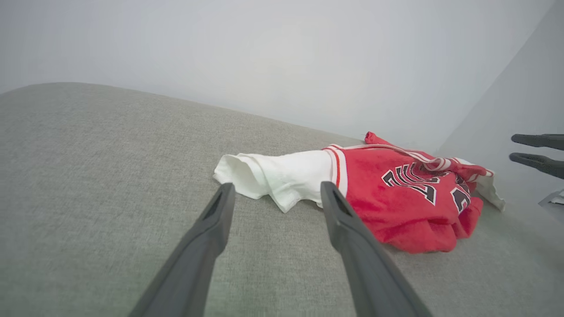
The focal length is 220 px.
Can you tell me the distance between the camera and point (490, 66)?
1.758 feet

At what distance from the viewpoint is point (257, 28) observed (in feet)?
1.354

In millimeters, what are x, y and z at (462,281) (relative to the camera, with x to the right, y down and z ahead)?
(184, 130, 208)

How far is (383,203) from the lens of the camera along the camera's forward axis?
211 millimetres

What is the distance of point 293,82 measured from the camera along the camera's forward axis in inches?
19.12

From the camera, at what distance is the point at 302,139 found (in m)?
0.344

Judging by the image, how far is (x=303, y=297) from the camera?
0.523ft

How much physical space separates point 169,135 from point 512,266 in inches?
17.72

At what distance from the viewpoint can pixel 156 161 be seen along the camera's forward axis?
227mm

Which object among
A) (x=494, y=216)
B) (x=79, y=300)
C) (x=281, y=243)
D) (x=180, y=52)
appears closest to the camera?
(x=79, y=300)

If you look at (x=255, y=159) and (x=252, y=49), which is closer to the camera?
(x=255, y=159)

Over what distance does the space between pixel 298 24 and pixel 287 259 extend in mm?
417

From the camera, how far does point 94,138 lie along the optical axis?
0.234 meters

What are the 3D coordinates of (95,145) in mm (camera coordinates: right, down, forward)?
(-196, -8, 226)

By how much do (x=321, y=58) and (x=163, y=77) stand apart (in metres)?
0.336

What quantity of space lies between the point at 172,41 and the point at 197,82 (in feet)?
0.287

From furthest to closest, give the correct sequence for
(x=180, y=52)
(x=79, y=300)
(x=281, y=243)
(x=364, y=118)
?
(x=364, y=118)
(x=180, y=52)
(x=281, y=243)
(x=79, y=300)

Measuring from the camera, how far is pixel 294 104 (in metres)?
0.516

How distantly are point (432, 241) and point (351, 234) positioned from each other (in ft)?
0.572

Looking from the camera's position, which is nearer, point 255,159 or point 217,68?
point 255,159

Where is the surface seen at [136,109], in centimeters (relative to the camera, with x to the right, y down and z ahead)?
(-20.1, -6.1, 30.1)

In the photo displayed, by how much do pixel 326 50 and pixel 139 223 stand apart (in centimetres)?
44.7

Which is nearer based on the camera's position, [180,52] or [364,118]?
[180,52]
